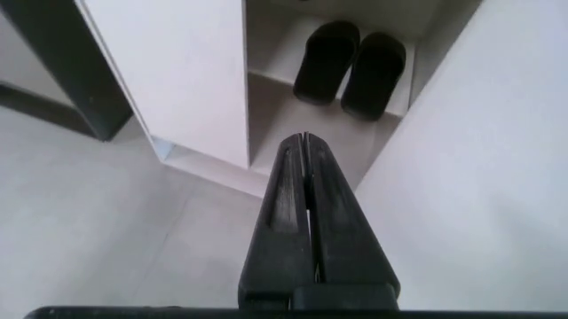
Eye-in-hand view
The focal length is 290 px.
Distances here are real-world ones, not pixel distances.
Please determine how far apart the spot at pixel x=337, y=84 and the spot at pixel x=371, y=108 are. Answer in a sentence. The distance of the spot at pixel x=337, y=84 from the spot at pixel x=371, y=108 is about 7.8 centimeters.
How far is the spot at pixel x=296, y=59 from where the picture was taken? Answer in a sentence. The distance between the lens and the spot at pixel x=296, y=59 is 59.0 centimeters.
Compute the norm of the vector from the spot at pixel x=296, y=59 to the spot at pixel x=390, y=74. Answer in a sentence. distance from the spot at pixel x=296, y=59 to the spot at pixel x=390, y=74 is roughly 18.4 centimeters
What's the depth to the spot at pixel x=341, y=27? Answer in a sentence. The distance from the camera to the spot at pixel x=341, y=27 comes out to 56.6 centimeters.
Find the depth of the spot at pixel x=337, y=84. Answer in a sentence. The distance between the lens and the spot at pixel x=337, y=84 is 54.4 centimeters.
